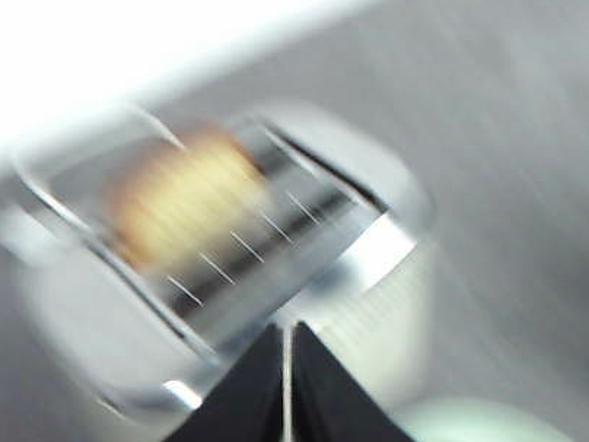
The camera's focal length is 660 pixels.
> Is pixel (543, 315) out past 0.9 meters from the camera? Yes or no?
no
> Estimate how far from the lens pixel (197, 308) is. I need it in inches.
14.8 inches
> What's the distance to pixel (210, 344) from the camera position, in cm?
35.4 centimeters
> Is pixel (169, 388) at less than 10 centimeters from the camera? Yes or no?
no
